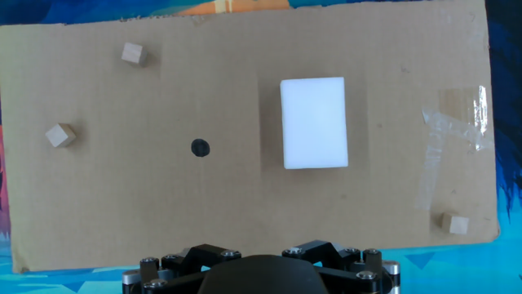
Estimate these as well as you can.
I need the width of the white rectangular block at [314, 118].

69 millimeters

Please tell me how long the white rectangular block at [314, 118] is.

99 millimeters

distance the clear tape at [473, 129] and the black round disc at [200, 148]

330 millimeters

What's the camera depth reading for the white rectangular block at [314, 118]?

411 millimeters

